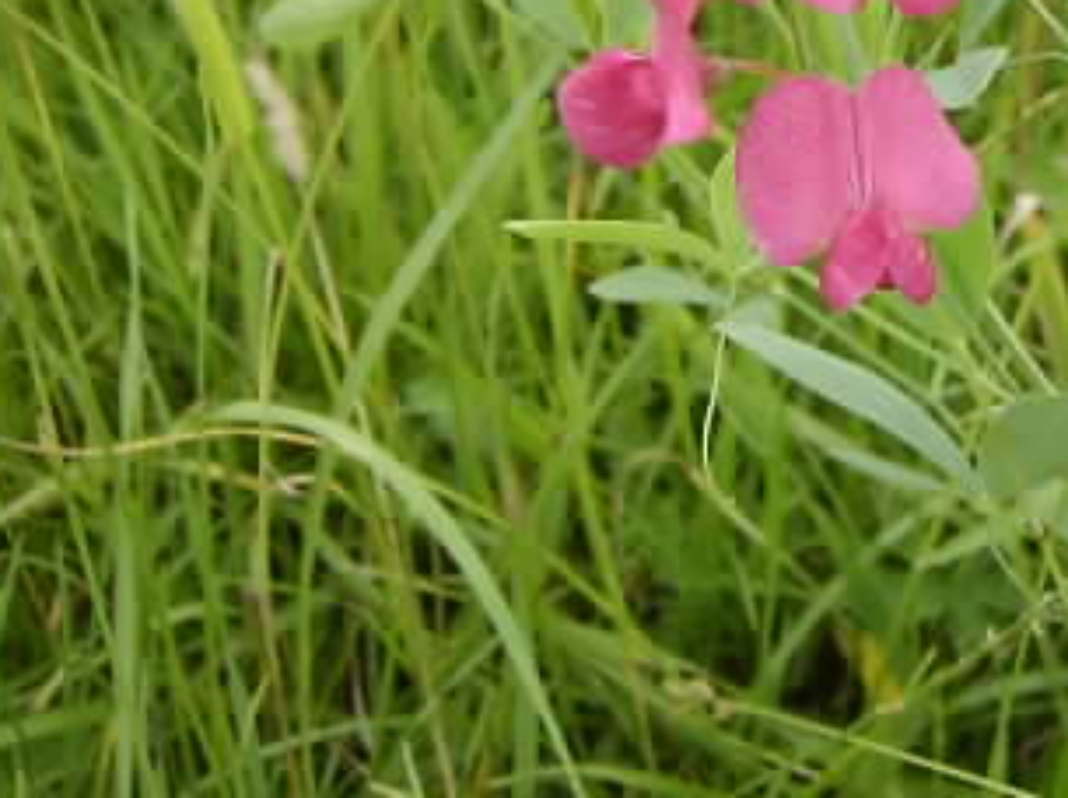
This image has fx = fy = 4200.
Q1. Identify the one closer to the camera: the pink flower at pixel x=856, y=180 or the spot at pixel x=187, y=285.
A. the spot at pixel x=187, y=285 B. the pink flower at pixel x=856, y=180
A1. B

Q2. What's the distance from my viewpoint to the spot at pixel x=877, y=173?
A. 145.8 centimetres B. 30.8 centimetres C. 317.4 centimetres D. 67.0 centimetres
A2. B

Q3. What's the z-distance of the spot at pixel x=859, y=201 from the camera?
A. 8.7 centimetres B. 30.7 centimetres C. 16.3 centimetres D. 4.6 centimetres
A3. B

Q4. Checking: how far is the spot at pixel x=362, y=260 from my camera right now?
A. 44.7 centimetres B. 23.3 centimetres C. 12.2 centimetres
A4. A

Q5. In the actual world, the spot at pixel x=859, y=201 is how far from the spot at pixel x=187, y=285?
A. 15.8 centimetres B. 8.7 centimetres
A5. A

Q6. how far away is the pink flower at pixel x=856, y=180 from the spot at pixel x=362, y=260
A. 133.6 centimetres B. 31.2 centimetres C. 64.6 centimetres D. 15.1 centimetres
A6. D

